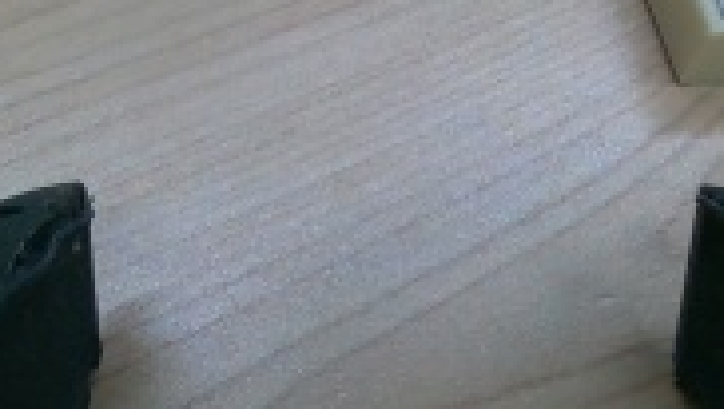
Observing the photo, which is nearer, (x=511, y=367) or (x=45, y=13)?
(x=511, y=367)

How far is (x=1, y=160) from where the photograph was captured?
116 mm

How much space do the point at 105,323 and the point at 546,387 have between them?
0.180 ft

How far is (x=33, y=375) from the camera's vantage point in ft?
0.24

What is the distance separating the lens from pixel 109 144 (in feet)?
0.39

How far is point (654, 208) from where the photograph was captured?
11.9cm

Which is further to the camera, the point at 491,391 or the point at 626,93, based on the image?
the point at 626,93

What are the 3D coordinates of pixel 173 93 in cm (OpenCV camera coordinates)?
(-2.7, -1.6, 12.3)

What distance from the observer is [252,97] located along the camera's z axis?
0.12m

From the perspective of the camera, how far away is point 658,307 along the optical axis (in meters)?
0.11

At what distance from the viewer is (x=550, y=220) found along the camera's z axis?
0.385 feet

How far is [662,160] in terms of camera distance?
0.403ft

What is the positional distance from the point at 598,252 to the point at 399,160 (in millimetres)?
29

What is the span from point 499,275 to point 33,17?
7.9 centimetres

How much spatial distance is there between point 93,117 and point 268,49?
0.090 feet

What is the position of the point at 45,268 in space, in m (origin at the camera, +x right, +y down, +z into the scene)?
(-0.029, 0.006, 0.076)

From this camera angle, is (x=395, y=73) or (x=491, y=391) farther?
(x=395, y=73)

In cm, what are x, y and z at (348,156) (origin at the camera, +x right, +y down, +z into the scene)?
(-0.2, -0.7, 12.0)

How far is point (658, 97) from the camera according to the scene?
0.420 ft

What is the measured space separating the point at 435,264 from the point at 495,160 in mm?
18

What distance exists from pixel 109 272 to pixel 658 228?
0.238 ft
